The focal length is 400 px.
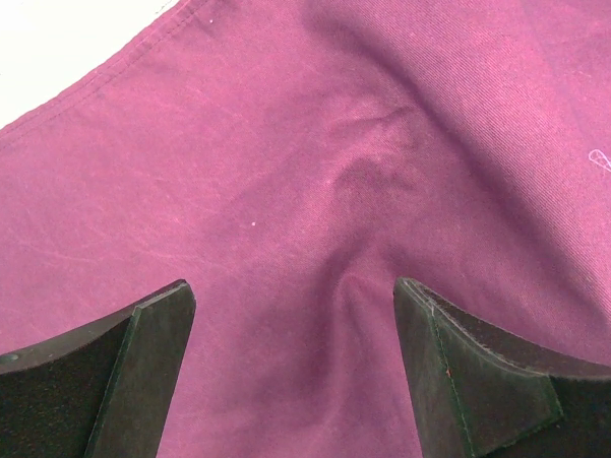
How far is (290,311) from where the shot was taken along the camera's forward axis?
21.0 centimetres

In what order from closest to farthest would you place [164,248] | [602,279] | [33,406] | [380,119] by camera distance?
1. [33,406]
2. [602,279]
3. [380,119]
4. [164,248]

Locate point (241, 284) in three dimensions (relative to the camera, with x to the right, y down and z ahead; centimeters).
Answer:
(-3.5, 3.0, 21.6)

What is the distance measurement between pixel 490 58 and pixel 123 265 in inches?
8.29

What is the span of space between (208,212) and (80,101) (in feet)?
0.344

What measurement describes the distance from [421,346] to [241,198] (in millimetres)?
136

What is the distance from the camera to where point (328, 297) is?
0.209m

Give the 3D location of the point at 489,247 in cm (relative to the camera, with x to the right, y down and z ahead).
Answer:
(8.3, 0.8, 17.9)

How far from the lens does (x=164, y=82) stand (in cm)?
23.0

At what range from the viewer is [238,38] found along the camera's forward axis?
0.732 feet

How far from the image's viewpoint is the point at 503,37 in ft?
0.493

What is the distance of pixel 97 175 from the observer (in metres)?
0.234

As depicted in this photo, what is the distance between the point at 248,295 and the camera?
0.705ft

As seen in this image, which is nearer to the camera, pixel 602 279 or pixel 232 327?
pixel 602 279

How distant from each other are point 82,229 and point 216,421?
0.442 ft

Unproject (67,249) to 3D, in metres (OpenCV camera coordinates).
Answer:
(-0.140, 0.012, 0.235)

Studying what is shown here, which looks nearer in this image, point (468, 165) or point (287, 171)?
point (468, 165)

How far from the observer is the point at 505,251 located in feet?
0.565

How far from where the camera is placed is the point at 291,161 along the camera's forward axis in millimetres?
215

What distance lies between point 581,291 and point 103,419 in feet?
0.524

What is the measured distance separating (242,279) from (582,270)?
0.155 meters

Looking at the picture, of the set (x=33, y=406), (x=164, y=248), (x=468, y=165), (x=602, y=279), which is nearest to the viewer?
(x=33, y=406)

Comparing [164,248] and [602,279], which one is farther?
[164,248]
